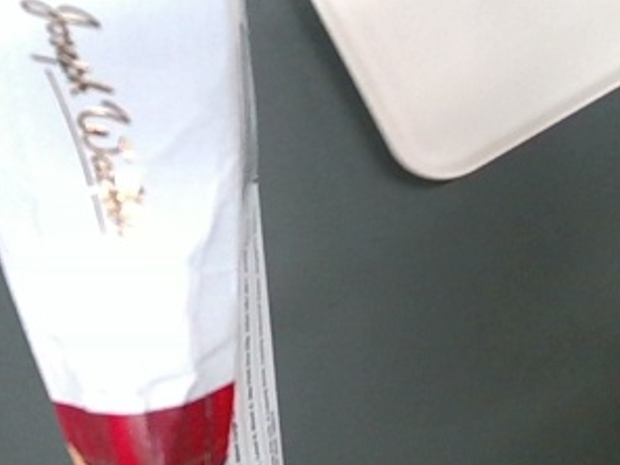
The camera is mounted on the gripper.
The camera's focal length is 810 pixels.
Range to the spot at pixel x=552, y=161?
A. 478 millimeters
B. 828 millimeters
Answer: A
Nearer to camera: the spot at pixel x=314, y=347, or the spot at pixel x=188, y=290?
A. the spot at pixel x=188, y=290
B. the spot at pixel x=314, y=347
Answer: A
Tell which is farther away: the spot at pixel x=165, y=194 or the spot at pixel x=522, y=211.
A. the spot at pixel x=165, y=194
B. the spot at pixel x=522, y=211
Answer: B
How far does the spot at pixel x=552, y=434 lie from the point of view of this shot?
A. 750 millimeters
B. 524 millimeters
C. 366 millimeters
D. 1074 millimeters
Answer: B
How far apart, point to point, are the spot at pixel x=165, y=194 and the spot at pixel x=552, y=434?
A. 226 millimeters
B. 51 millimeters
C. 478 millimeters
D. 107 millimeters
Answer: C
